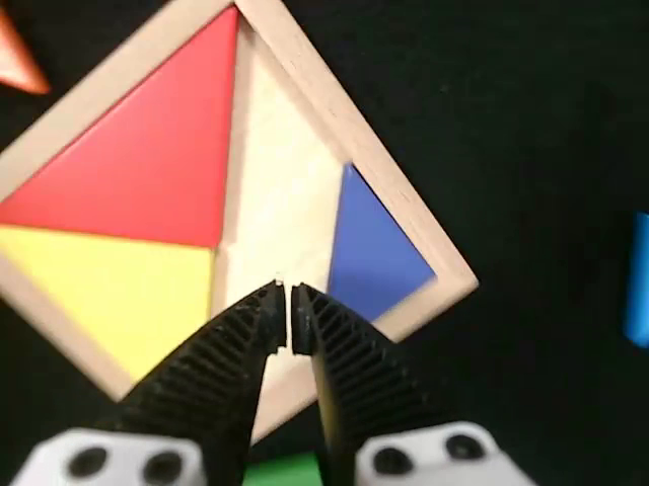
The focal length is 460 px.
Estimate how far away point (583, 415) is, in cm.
18.3
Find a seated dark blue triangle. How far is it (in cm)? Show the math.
Pixel: (375, 249)
Endpoints: (331, 267), (394, 219)
Span in the image = sqrt((394 - 331)^2 + (267 - 219)^2) = 79 px
True span: about 2.6 cm
Depth = focal length * true span / span in the image = 460 * 2.6 / 79 = 15.1 cm
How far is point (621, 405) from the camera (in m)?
0.183
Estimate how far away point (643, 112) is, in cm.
15.5
